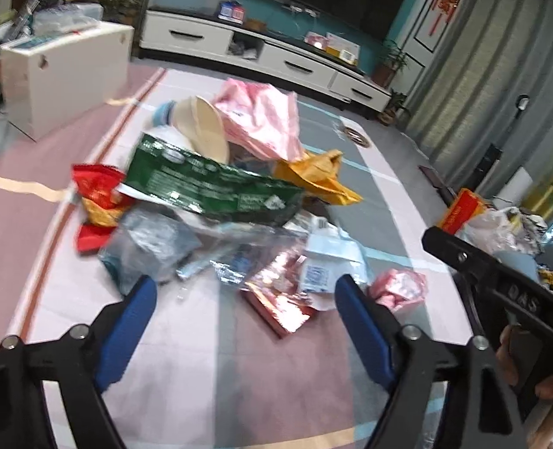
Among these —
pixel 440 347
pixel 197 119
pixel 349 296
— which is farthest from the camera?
pixel 197 119

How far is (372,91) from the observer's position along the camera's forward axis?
81.31 inches

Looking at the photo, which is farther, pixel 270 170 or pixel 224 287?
pixel 270 170

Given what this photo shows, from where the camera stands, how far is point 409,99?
2.482 meters

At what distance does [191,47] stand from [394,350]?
78.48 inches

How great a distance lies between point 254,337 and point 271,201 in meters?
0.117

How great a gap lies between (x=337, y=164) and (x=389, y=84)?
2.588 m

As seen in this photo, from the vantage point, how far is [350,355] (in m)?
0.237

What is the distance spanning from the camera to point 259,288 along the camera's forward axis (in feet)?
0.756

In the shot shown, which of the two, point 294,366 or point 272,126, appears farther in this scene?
point 272,126

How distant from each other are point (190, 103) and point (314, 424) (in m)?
0.322

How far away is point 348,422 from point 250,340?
4.96 inches

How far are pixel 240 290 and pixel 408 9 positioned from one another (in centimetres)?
282.5

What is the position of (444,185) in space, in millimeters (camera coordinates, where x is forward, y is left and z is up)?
(2085, -1549, 322)

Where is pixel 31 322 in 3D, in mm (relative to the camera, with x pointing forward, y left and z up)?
(130, 185, -82)

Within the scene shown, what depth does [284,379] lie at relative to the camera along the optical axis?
0.652ft

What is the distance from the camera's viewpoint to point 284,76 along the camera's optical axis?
182.5 centimetres

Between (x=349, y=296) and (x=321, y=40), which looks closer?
(x=349, y=296)

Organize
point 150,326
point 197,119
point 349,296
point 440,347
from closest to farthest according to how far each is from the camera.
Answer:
point 440,347 < point 349,296 < point 150,326 < point 197,119

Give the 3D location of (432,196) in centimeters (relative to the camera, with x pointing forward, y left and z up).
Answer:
(180.9, -121.7, 19.6)

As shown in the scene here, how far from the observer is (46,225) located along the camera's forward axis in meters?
0.182

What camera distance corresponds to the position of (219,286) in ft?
0.758

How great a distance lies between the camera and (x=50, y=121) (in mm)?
228
